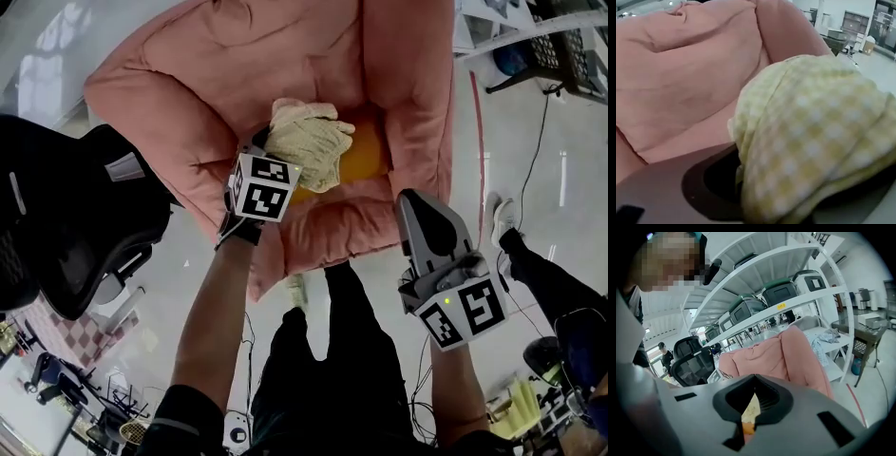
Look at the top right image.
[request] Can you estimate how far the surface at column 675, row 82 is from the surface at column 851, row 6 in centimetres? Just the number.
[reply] 461.9
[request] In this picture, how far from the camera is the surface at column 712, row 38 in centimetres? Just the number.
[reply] 14.2
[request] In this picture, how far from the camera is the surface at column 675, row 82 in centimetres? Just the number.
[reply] 12.4
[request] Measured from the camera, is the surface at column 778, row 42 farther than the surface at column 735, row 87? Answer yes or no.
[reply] Yes
